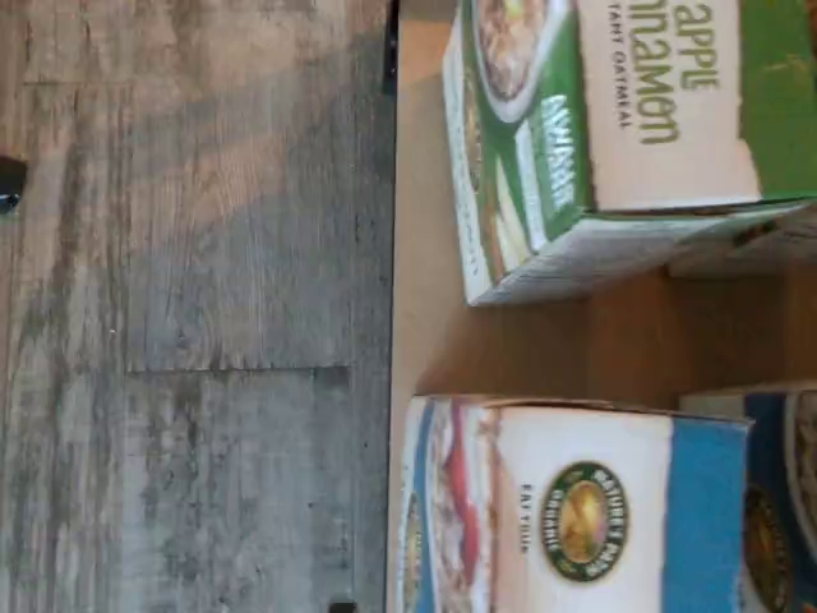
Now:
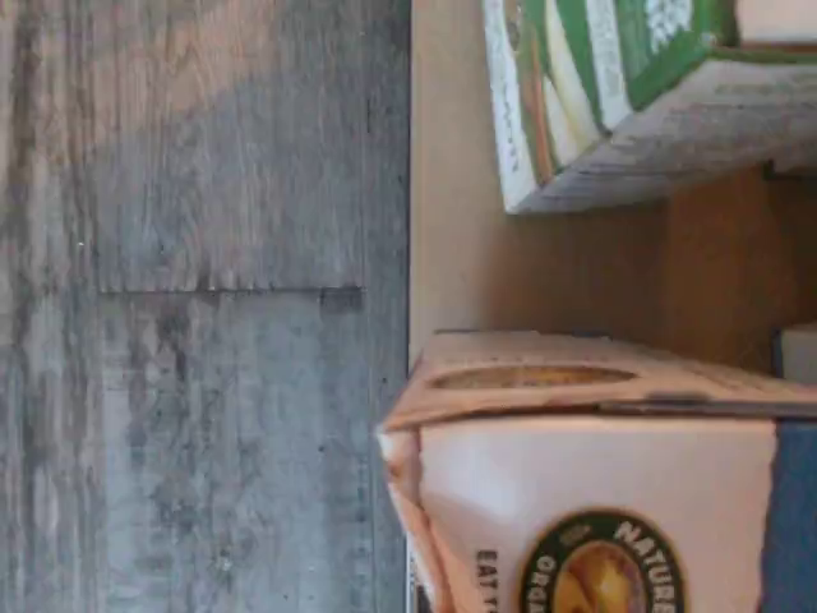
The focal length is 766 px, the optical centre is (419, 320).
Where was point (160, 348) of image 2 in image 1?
[175, 418]
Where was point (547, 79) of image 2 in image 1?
[497, 215]
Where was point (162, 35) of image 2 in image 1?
[189, 163]
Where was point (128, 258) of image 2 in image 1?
[152, 342]
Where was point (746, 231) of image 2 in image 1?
[651, 323]
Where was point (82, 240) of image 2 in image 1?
[113, 328]
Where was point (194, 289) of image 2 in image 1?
[207, 368]
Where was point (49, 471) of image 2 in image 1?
[71, 528]
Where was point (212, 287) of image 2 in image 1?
[222, 367]
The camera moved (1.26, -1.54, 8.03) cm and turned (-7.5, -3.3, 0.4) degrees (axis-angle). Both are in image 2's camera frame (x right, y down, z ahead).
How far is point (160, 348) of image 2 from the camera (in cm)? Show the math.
Match in image 1: (175, 418)
Lens distortion: small
With the camera's turn undone = (175, 418) rotated by (7.5, 3.3, -0.4) degrees = (225, 318)
Disparity in x = 225 - 160 = 65 px
Pixels from centre = 225 - 419 = -194 px
Depth = (focal length * move right - pixels from centre * move ahead) / disparity = (766 * 1.26 - (-194) * 8.03) / 65 = (965.16 - (-1557.82)) / 65 = 2522.98 / 65 = 38.8 cm
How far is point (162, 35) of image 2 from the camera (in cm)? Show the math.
Match in image 1: (189, 163)
Lens distortion: small
With the camera's turn undone = (189, 163) rotated by (7.5, 3.3, -0.4) degrees = (228, 60)
Disparity in x = 228 - 162 = 66 px
Pixels from centre = 228 - 419 = -191 px
Depth = (focal length * move right - pixels from centre * move ahead) / disparity = (766 * 1.26 - (-191) * 8.03) / 66 = (965.16 - (-1533.73)) / 66 = 2498.89 / 66 = 37.9 cm
